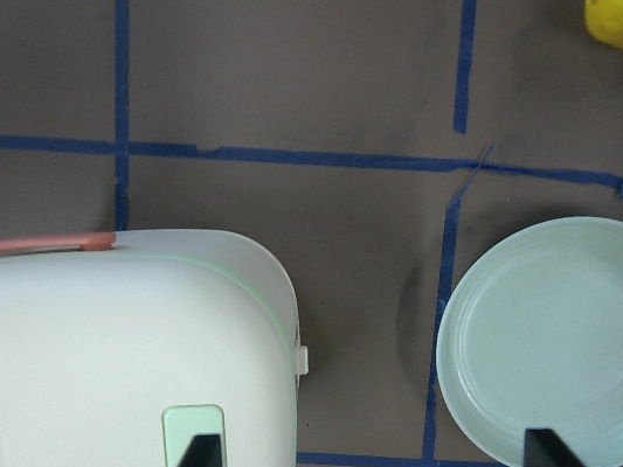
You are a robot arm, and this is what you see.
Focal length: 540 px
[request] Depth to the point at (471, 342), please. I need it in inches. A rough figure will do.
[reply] ~16 inches.
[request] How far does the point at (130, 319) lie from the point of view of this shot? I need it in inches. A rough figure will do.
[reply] ~9 inches.
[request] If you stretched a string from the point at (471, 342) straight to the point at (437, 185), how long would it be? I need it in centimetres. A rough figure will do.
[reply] ~12 centimetres.
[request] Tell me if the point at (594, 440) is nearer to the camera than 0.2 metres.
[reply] No.
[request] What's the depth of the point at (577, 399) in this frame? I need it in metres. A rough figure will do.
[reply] ~0.41 metres.
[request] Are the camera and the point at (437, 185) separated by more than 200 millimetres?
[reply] Yes.
